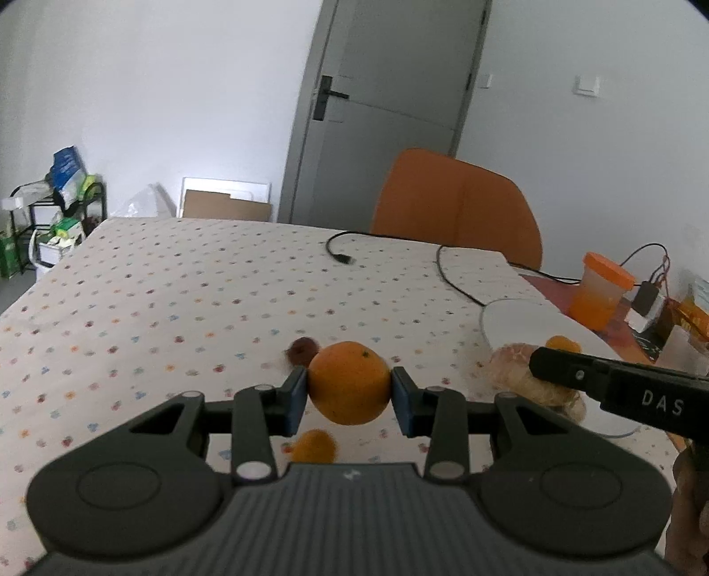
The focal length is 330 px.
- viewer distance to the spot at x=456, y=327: 33.9 cm
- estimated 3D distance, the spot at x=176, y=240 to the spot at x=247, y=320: 19.6 cm
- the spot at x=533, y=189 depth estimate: 111.5 cm
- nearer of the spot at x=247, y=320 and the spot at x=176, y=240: the spot at x=247, y=320
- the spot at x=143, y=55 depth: 103.1 cm
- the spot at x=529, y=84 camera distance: 105.9 cm
